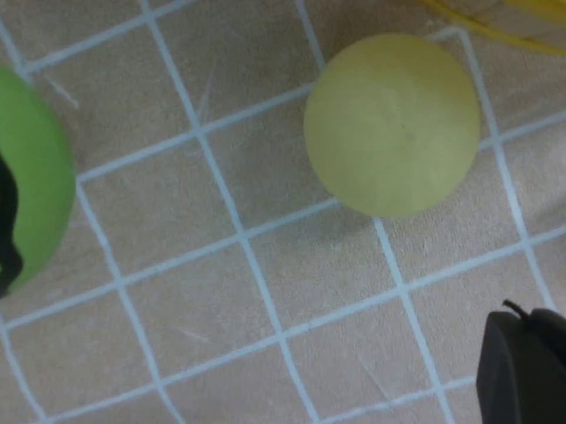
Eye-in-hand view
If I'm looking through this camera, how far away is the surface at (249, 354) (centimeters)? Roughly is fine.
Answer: Around 21cm.
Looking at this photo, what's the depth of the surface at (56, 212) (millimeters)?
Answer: Around 155mm.
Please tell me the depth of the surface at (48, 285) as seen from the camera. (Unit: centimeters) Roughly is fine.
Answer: Around 21cm.
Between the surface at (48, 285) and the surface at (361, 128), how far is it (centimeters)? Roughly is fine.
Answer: Around 13cm.
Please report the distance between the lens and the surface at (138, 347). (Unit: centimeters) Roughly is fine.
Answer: Around 21cm.
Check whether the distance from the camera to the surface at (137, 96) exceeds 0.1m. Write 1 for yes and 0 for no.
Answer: 1
